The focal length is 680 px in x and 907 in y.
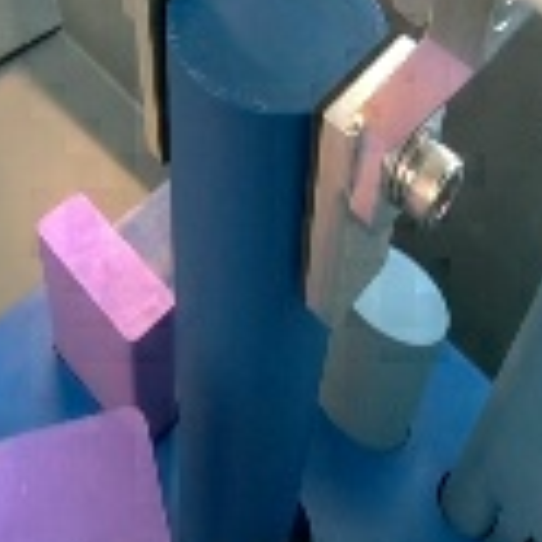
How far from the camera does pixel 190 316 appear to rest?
0.514 ft

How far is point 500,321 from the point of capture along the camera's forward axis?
315 millimetres

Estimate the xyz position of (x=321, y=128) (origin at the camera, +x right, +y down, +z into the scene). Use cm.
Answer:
(0.8, -1.8, 11.7)

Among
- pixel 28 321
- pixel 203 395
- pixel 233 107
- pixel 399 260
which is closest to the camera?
pixel 233 107

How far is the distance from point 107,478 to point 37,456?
15 millimetres

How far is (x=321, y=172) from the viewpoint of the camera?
0.118 metres

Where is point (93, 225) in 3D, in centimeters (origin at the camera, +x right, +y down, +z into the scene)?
(-6.2, -1.2, 23.5)

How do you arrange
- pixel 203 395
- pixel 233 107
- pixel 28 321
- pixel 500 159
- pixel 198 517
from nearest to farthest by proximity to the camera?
pixel 233 107
pixel 203 395
pixel 198 517
pixel 28 321
pixel 500 159

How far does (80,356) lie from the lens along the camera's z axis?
25.0cm

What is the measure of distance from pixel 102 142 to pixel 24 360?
165 mm

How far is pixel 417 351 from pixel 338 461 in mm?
51

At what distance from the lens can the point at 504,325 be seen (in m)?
0.314

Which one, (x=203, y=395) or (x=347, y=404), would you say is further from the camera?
(x=347, y=404)

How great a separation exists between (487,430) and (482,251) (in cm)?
10.5

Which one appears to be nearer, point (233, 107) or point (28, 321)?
point (233, 107)

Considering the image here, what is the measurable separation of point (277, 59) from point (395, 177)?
28 mm

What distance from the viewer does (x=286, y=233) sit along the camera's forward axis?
13.3cm

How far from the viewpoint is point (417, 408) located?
0.255 metres

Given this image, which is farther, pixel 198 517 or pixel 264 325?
pixel 198 517

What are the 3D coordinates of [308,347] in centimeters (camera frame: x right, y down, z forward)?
(0.8, 1.4, 16.0)

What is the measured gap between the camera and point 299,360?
6.32 inches

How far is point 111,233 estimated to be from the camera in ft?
0.769

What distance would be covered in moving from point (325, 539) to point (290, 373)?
0.097m
